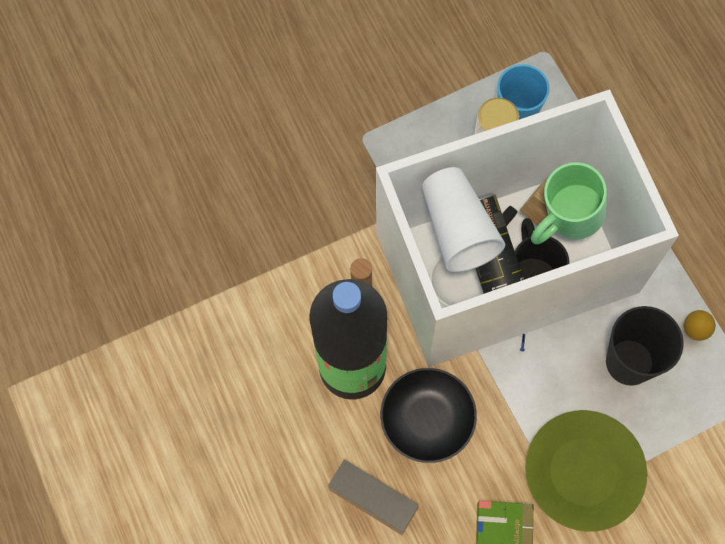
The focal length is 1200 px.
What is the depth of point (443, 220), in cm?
141.4
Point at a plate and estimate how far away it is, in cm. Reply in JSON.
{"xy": [586, 470], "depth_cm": 151.5}
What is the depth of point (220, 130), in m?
2.619
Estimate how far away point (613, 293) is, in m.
1.542
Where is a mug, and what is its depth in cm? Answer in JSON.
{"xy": [573, 201], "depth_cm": 150.4}
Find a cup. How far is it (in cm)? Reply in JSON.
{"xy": [524, 88], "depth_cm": 163.6}
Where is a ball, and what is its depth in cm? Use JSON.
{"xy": [699, 325], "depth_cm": 153.8}
